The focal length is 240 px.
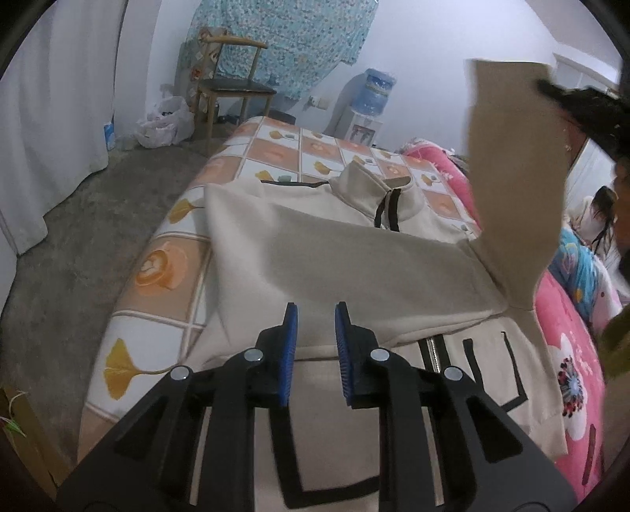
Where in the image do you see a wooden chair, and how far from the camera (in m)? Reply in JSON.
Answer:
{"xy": [232, 87], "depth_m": 1.067}

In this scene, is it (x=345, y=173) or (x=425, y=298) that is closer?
(x=425, y=298)

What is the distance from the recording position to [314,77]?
1567 mm

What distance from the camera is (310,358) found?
0.18 metres

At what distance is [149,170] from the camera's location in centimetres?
100.5

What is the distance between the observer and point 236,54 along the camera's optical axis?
1.32 metres

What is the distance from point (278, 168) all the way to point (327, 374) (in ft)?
1.06

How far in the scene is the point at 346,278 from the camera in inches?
9.78

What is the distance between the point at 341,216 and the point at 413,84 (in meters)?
1.99

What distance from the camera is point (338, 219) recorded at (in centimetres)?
33.0

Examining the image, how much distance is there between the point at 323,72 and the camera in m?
1.55

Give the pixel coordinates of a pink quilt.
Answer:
(574, 378)

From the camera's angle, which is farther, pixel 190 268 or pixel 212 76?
pixel 212 76

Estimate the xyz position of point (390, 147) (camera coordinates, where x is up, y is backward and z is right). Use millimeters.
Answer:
(933, -1975, 663)

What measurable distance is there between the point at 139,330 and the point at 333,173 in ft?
1.31

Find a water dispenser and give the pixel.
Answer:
[369, 105]

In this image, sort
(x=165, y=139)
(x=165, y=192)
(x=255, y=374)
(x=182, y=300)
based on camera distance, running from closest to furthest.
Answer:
(x=255, y=374), (x=182, y=300), (x=165, y=192), (x=165, y=139)

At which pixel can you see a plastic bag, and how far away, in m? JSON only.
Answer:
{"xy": [164, 121], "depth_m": 1.123}

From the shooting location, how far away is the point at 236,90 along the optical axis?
1046 millimetres

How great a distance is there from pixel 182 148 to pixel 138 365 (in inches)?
58.12

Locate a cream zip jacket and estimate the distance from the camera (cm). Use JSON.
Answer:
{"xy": [354, 253], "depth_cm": 27.7}

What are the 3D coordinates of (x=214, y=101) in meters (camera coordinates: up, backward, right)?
(0.810, -1.046, -0.551)
